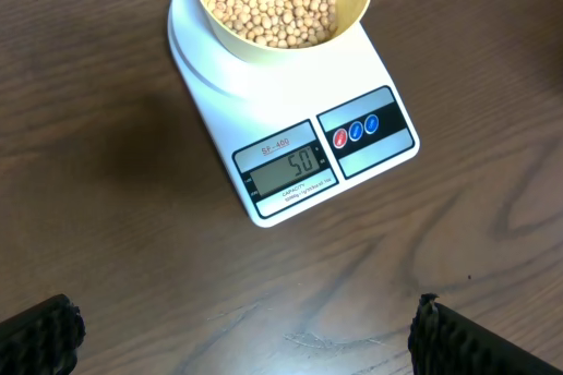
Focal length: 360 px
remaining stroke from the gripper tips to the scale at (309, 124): 19.9 centimeters
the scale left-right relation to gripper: right
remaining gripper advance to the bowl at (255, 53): 17.3 centimeters
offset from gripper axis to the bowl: right by 0.4 centimeters, up by 5.5 centimeters
